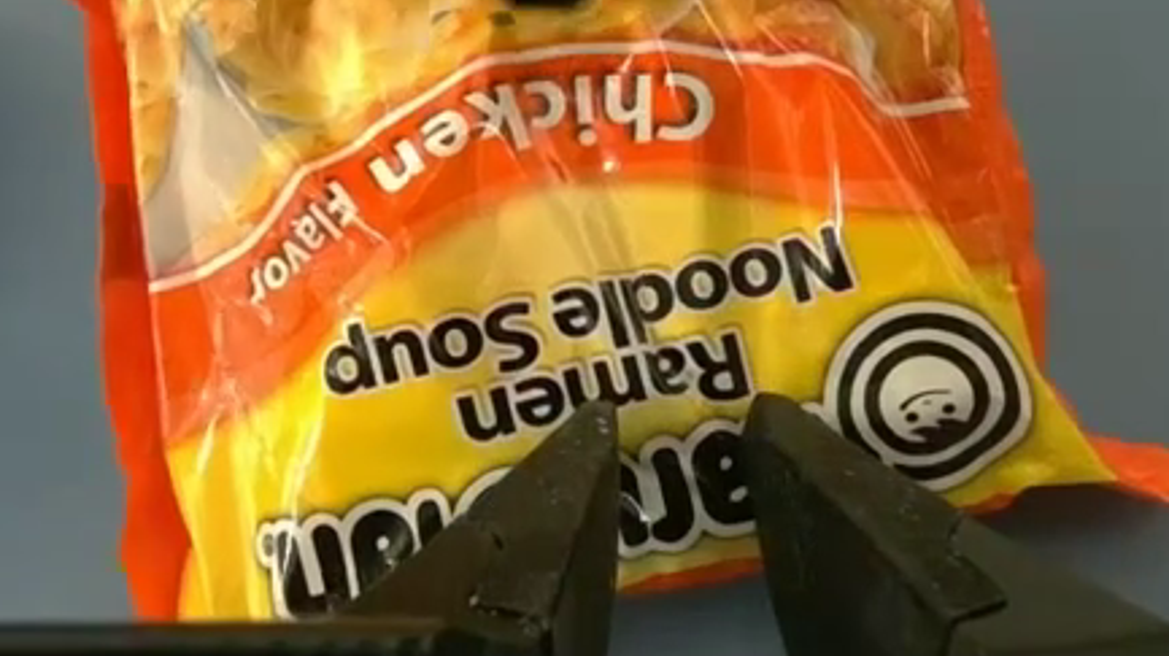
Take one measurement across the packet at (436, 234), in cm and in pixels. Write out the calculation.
Actual size ≈ 12.6 cm
Edge pixels: (103, 292), (1010, 135)
Size in pixels = sqrt((1010 - 103)^2 + (292 - 135)^2) = 920 px
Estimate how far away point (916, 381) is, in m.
0.099
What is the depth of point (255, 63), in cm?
11.5
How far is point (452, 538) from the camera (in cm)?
7.0
